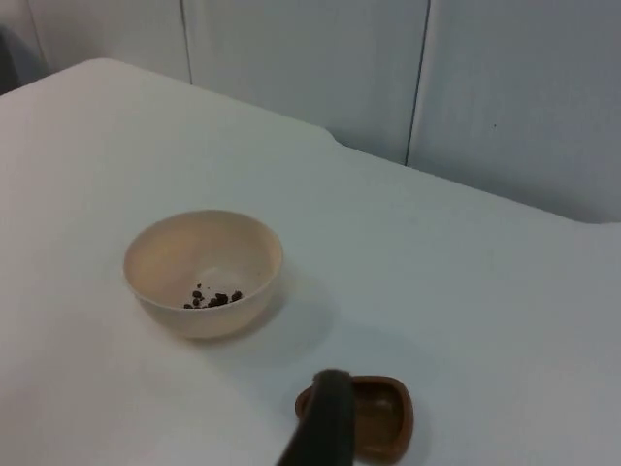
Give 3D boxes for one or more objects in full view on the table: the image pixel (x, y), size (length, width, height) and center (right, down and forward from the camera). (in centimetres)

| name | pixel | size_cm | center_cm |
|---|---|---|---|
| beige plastic bowl | [220, 250] | [13.9, 13.5, 6.8] | [-9.8, 4.9, 57.1] |

